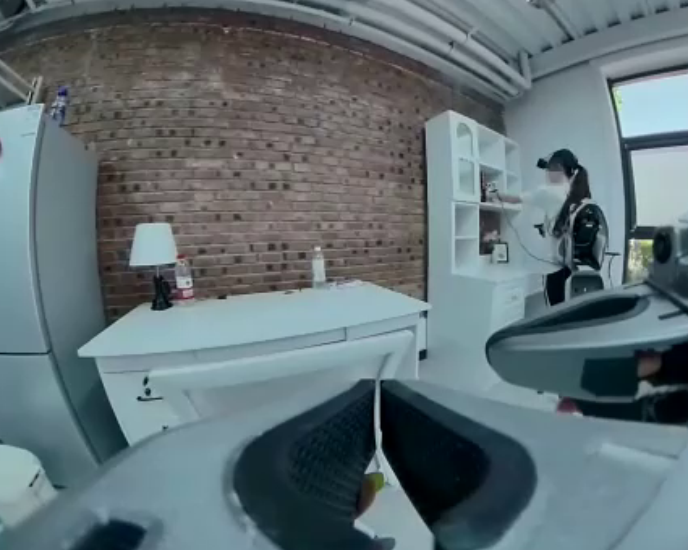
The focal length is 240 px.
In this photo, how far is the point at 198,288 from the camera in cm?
127.0

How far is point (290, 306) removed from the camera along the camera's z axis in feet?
3.370

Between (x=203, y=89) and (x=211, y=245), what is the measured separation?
900 mm

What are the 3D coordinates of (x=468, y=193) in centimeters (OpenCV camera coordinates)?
(88.4, -58.6, 154.7)

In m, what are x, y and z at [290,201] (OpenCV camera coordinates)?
(-0.319, -0.430, 1.397)

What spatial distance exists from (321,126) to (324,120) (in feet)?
0.174

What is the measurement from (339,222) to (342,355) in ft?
3.990

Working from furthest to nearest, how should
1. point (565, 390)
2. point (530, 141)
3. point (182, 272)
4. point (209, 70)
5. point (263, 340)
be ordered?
1. point (530, 141)
2. point (209, 70)
3. point (182, 272)
4. point (263, 340)
5. point (565, 390)

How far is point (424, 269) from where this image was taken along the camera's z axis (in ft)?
6.068

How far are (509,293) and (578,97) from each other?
81.18 inches

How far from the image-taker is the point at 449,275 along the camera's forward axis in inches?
62.65

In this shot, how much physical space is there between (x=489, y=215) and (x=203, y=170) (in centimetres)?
231.8

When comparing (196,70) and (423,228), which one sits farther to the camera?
(423,228)

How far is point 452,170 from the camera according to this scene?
1.447m

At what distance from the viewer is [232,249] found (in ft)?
4.310

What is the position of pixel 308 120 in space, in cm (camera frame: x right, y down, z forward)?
(-24.1, -95.2, 135.7)

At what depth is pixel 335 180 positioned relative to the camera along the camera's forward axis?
1481 millimetres

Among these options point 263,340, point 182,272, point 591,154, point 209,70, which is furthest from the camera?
point 591,154

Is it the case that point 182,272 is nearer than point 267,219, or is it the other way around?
point 182,272

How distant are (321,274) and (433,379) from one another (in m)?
1.102

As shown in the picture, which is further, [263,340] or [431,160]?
[431,160]

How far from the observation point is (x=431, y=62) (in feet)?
5.074

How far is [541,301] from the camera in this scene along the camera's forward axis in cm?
172.5
